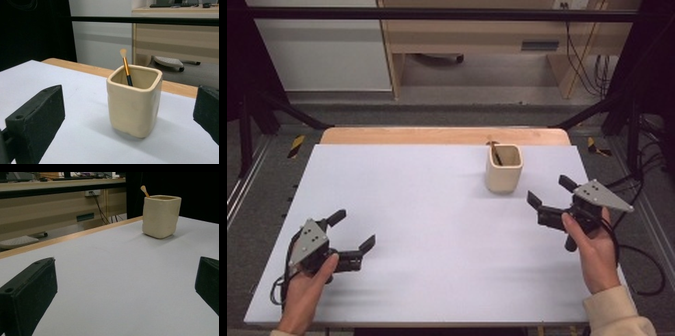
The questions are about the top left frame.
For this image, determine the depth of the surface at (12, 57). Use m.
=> 1.403 meters.
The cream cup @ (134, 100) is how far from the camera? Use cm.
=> 22.3 centimeters.
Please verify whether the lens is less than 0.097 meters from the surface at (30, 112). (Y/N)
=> Y.
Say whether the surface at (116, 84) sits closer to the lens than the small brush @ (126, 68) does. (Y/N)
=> Y.
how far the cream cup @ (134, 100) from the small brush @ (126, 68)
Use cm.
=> 7.8 centimeters.
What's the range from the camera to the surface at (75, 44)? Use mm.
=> 1919 millimeters.
